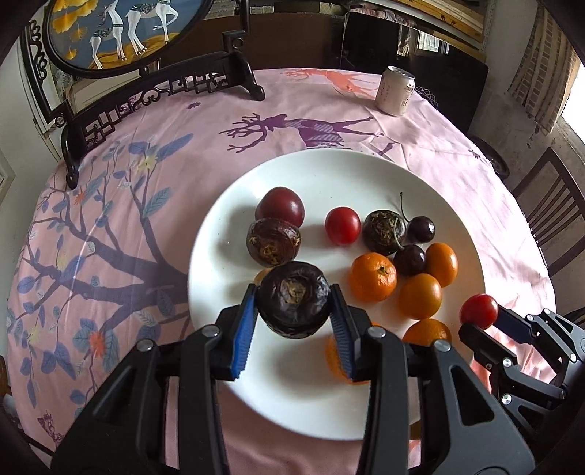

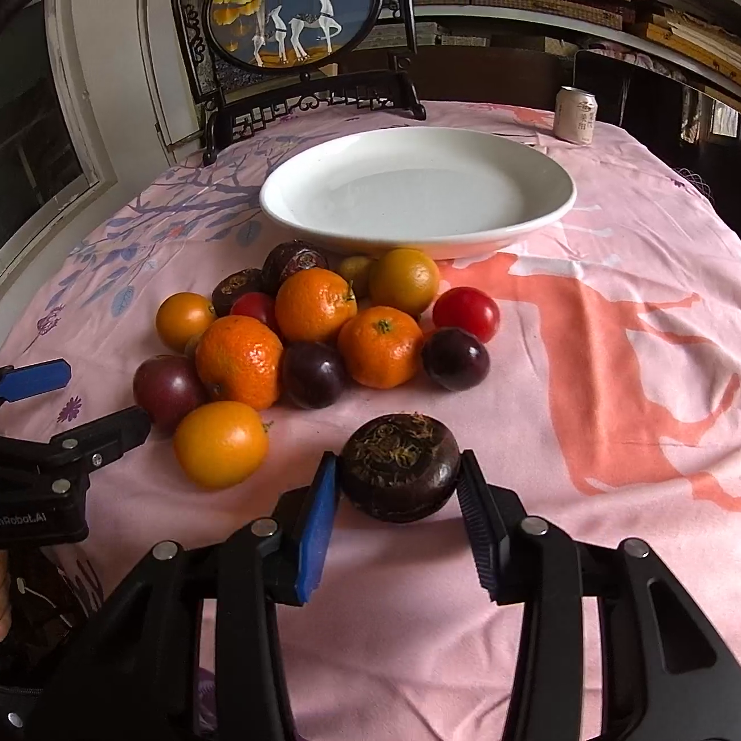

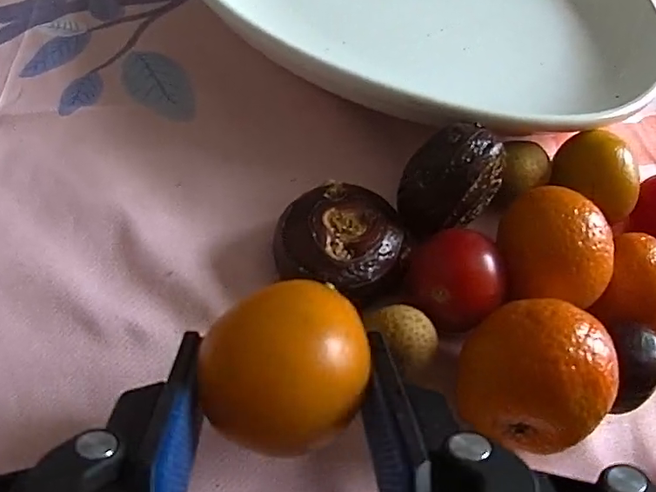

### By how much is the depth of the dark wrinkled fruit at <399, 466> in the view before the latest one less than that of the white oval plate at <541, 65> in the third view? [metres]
0.123 metres.

